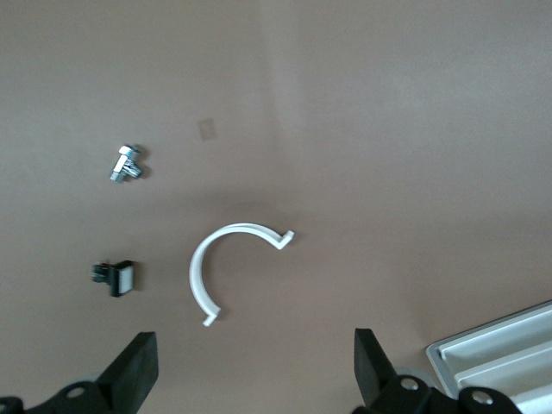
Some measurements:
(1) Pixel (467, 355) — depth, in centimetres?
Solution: About 48.1 centimetres from the camera.
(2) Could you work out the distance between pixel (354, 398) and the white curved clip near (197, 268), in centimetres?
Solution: Estimated: 33.0 centimetres.
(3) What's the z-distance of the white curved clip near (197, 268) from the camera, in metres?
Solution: Its depth is about 0.507 metres.
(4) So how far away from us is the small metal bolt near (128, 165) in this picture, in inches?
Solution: I'd say 19.1 inches.
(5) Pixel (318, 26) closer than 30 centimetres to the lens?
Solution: no
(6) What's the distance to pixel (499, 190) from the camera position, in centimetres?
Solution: That's 45.3 centimetres.
